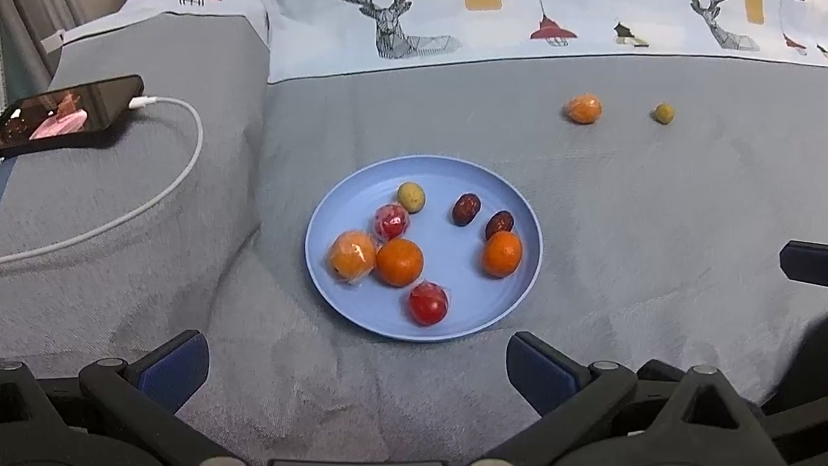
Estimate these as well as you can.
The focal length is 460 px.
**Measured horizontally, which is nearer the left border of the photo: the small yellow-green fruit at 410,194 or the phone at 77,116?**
The phone.

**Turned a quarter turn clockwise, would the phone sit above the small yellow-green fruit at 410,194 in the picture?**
Yes.

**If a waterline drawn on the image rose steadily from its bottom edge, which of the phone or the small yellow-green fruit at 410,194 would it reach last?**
The phone.

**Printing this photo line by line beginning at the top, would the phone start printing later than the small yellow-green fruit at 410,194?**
No.

